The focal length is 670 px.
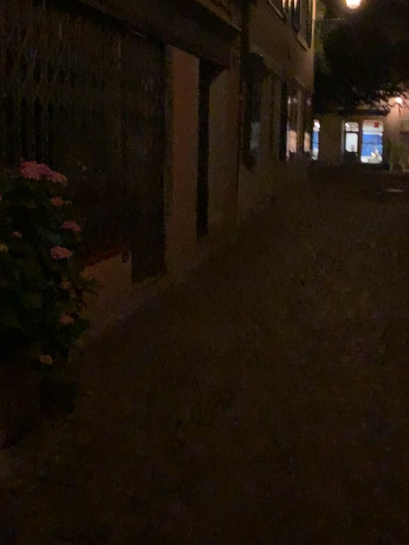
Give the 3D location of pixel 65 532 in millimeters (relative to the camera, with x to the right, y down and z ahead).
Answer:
(-514, 959, 2583)

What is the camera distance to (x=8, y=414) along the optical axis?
3.16 metres

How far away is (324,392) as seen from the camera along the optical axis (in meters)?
3.81

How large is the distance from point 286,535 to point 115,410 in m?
1.29

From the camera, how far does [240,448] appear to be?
3.20 m

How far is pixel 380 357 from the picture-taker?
4284mm

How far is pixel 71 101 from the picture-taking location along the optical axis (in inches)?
174

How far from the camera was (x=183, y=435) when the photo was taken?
3.32 meters

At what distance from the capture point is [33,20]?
3924 mm

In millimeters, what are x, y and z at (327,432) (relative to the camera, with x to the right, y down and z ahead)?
(606, 786, 3328)

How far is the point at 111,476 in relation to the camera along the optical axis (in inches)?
116

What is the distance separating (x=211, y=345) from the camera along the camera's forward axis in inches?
179

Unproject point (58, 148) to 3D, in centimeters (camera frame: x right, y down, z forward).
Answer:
(-94, -80, 430)
